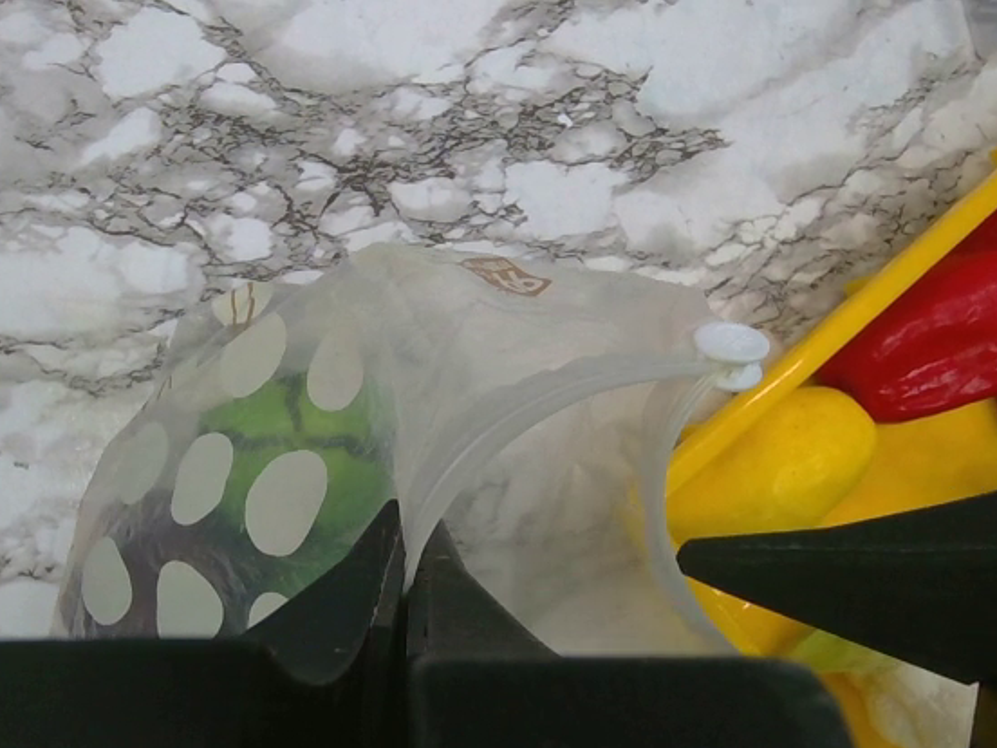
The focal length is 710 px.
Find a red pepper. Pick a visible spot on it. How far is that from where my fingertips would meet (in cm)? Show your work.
Where the fingertips would meet: at (409, 529), depth ~ 14.9 cm
Red pepper: at (934, 355), depth ~ 32.1 cm
Ahead = object depth - fingertip depth = 32.1 - 14.9 = 17.2 cm
Right of the fingertips ~ 23.3 cm
Down from the fingertips ~ -5.8 cm
Straight-line distance = sqrt(ahead**2 + right**2 + down**2) = sqrt(17.2**2 + 23.3**2 + (-5.8)**2) = 29.5 cm
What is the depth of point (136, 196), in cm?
32.6
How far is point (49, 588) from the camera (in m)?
0.311
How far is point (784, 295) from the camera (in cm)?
37.6
